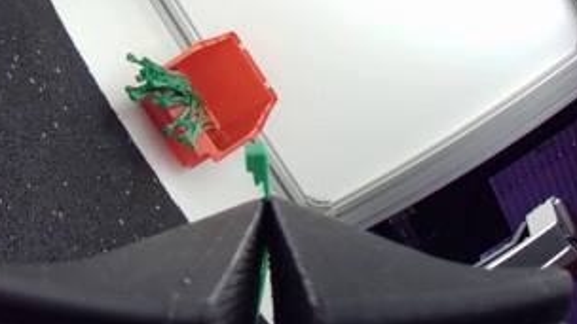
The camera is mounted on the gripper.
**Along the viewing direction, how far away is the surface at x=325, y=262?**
2.4 in

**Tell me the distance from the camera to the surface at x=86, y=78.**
18.0 in

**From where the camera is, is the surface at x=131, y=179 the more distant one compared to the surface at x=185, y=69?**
nope

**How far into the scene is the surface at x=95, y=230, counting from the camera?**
14.4 in

